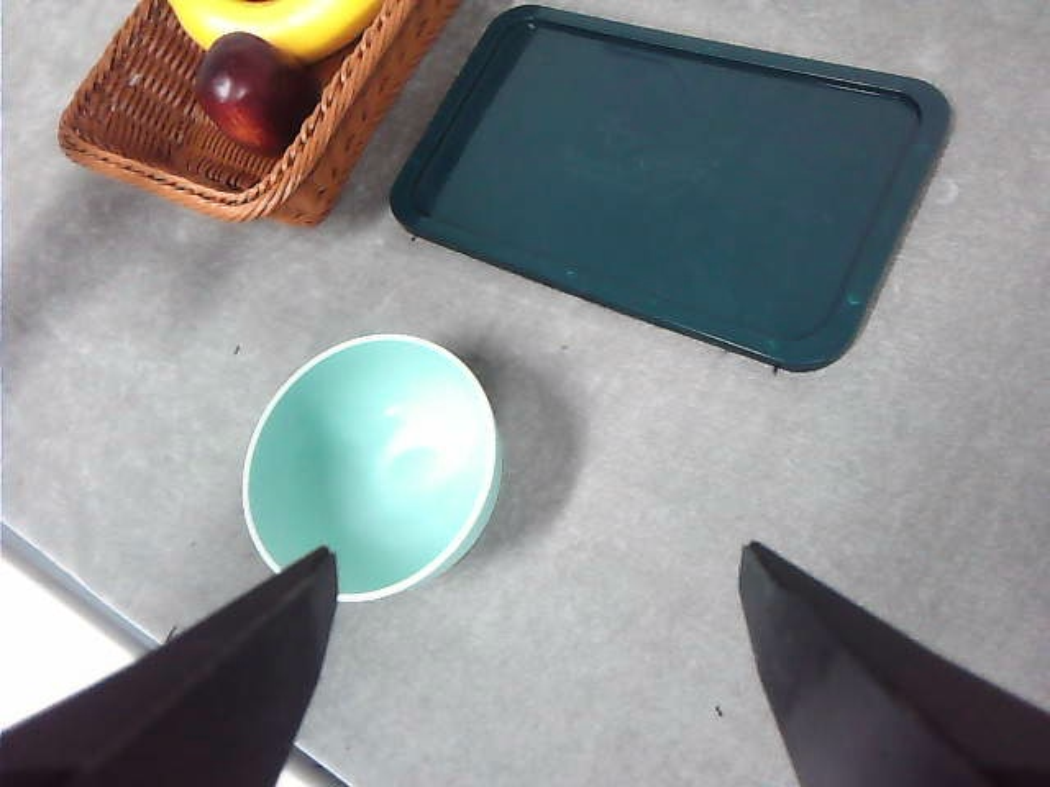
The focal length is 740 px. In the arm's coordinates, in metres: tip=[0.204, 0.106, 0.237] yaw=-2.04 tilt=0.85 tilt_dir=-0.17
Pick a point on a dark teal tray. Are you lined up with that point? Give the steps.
Dark teal tray: pixel (719, 192)
Spot straight below the gripper: (697, 668)
Gap right in the picture: about 0.032 m
Gap up in the picture: about 0.226 m
Picture right, in the arm's axes = (cos(yaw), sin(yaw)) = (cos(-2.04), sin(-2.04)) = (-0.452, -0.892)
Picture up, in the arm's axes = (-sin(yaw), cos(yaw)) = (0.892, -0.452)
Move = gap right * picture right + gap up * picture up = 0.032 * (-0.452, -0.892) + 0.226 * (0.892, -0.452) = (0.187, -0.131) m
Target = tip + move = (0.204, 0.106) + (0.187, -0.131) = (0.391, -0.025) m
Distance to move = sqrt(0.187^2 + (-0.131)^2) = 0.228 m
Lined up (within 0.02 m)? 0.228 >= 0.02, so no
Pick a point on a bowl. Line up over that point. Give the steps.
Bowl: pixel (373, 463)
Spot straight below the gripper: (697, 668)
Gap right in the picture: about -0.154 m
Gap up in the picture: about 0.101 m
Picture right, in the arm's axes = (cos(yaw), sin(yaw)) = (cos(-2.04), sin(-2.04)) = (-0.452, -0.892)
Picture up, in the arm's axes = (-sin(yaw), cos(yaw)) = (0.892, -0.452)
Move = gap right * picture right + gap up * picture up = -0.154 * (-0.452, -0.892) + 0.101 * (0.892, -0.452) = (0.160, 0.092) m
Target = tip + move = (0.204, 0.106) + (0.160, 0.092) = (0.364, 0.198) m
Distance to move = sqrt(0.160^2 + 0.092^2) = 0.185 m
Already lined up (within 0.02 m)? 0.185 >= 0.02, so no
